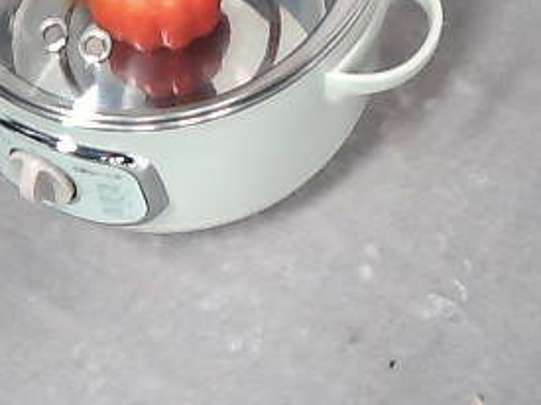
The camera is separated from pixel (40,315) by 50.8 cm.
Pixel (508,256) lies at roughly 52.6 cm from the camera.
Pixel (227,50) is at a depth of 54.9 cm.
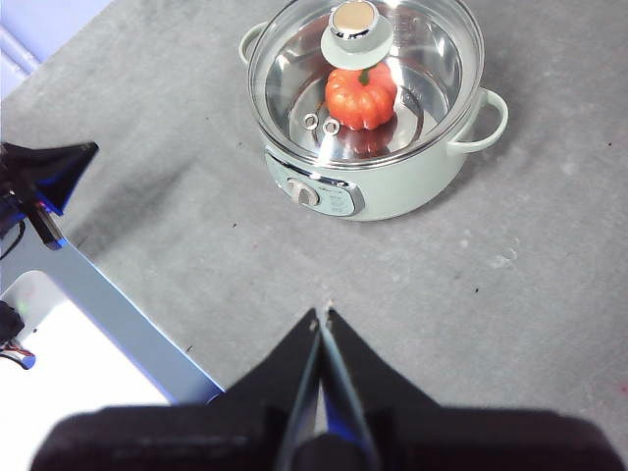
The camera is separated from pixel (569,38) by 58.7 cm.
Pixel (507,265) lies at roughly 48.7 cm from the camera.
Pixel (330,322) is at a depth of 11.7 cm.
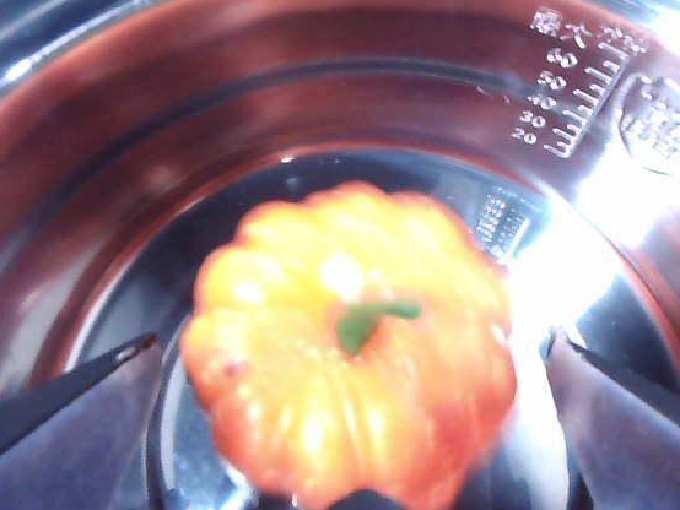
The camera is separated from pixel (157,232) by 17.9 cm.
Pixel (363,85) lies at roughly 16.9 cm from the camera.
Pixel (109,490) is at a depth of 10.9 cm.
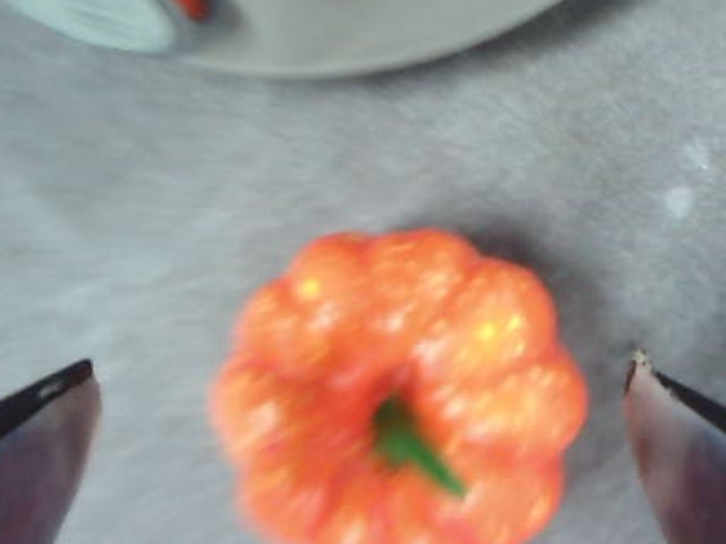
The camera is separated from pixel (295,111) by 22.6 cm.
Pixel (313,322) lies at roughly 16.4 cm from the camera.
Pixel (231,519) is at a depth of 21.1 cm.
